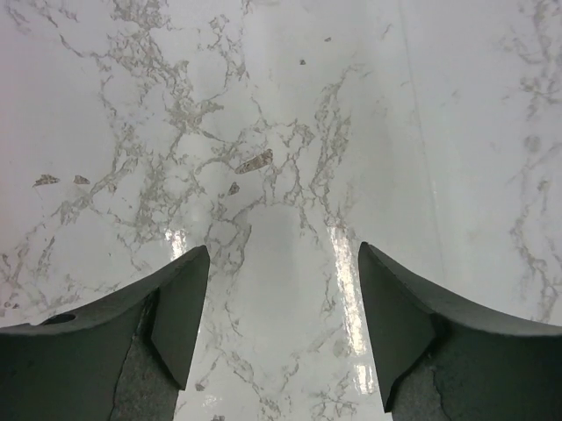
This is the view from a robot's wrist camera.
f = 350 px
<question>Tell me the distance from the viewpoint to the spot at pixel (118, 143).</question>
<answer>8.2in.</answer>
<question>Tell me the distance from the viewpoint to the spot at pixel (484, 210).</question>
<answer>9.3in.</answer>
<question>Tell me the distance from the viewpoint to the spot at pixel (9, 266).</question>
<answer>8.0in.</answer>
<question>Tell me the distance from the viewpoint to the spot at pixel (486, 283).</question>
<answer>9.3in.</answer>
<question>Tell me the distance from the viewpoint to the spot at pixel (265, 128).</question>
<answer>8.6in.</answer>
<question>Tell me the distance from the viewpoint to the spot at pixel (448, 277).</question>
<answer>9.2in.</answer>
